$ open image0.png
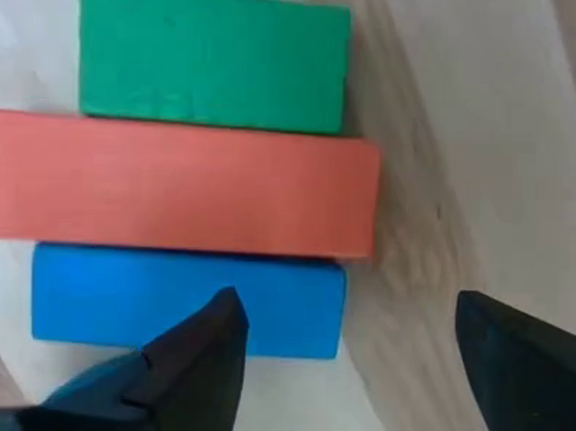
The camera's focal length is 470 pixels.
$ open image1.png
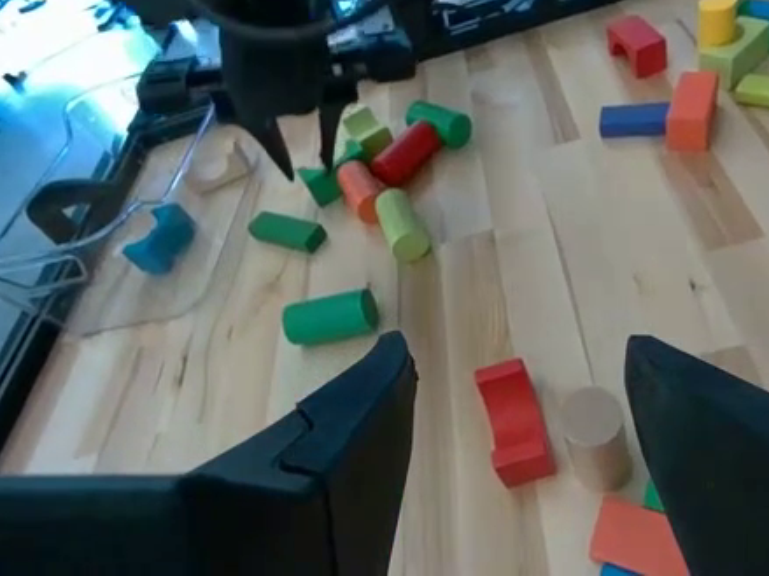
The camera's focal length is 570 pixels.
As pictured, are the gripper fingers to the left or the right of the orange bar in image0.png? Right.
